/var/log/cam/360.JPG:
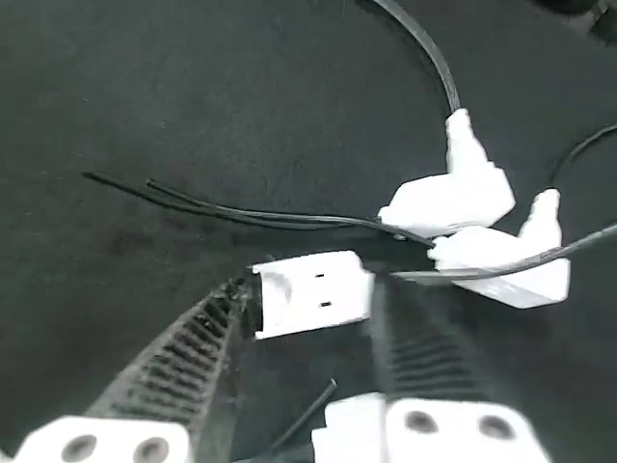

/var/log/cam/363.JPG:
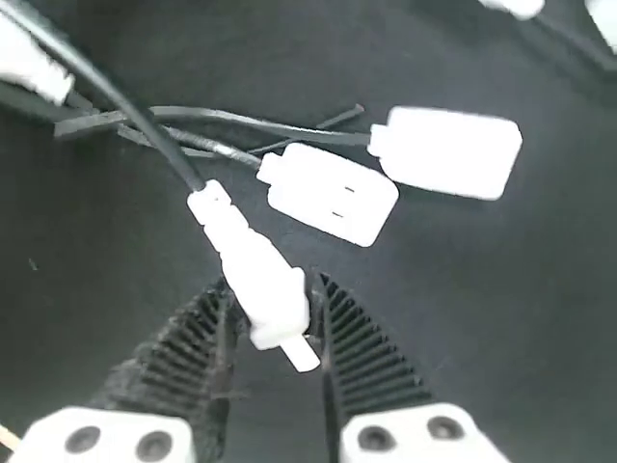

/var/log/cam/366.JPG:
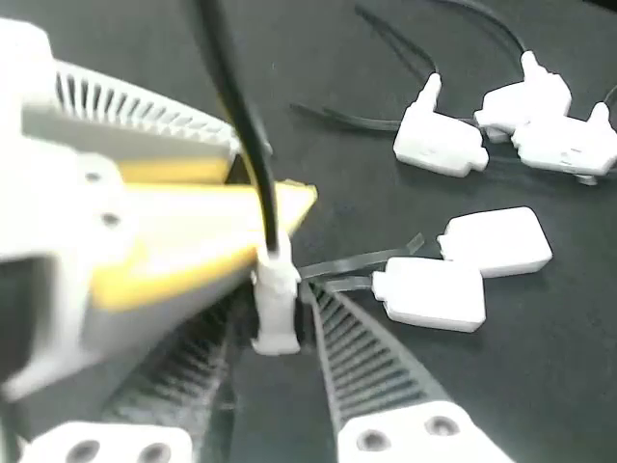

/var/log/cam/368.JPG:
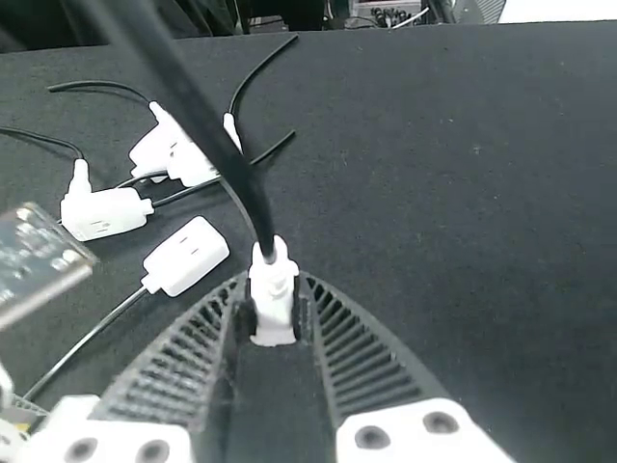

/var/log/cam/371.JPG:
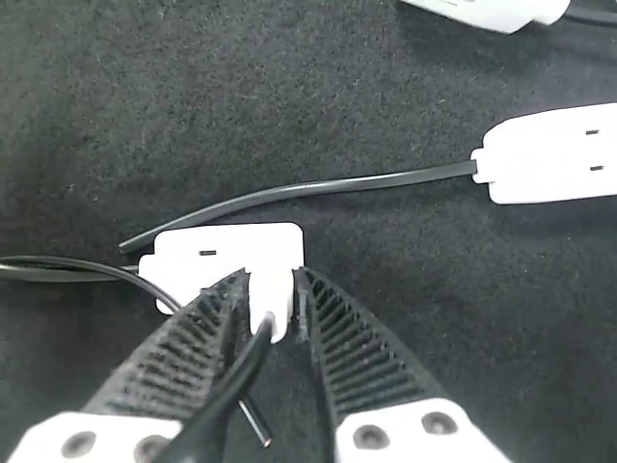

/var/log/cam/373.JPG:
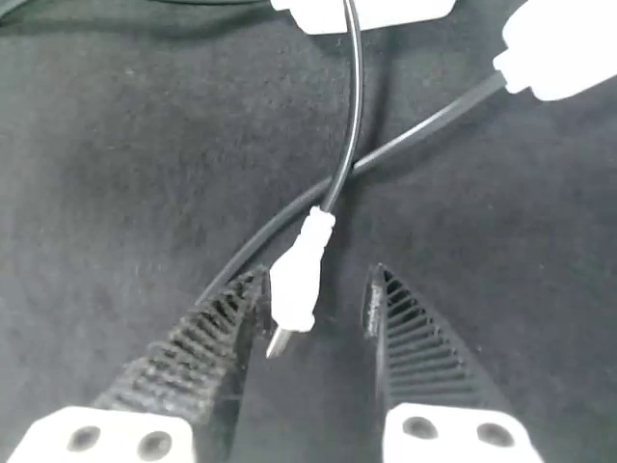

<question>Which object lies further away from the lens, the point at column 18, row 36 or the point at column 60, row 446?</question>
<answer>the point at column 18, row 36</answer>
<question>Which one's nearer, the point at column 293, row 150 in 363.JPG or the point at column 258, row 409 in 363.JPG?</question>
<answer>the point at column 293, row 150 in 363.JPG</answer>
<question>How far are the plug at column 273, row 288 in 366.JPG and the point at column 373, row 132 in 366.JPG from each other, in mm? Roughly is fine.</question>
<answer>221 mm</answer>
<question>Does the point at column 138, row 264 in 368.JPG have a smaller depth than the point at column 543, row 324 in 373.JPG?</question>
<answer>no</answer>
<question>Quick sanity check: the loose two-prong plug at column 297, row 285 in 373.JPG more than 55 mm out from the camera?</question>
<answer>yes</answer>
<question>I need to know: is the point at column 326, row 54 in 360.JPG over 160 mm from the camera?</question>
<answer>yes</answer>
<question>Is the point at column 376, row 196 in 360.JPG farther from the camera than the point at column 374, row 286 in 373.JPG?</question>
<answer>yes</answer>
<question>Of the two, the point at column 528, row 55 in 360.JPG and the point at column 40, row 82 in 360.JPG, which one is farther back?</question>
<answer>the point at column 528, row 55 in 360.JPG</answer>
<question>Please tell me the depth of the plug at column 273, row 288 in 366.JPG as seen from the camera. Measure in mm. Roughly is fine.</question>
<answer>116 mm</answer>
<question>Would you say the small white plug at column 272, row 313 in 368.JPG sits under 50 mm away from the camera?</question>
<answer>no</answer>
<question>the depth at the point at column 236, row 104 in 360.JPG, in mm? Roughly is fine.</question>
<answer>225 mm</answer>
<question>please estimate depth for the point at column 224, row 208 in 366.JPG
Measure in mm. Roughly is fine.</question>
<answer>106 mm</answer>
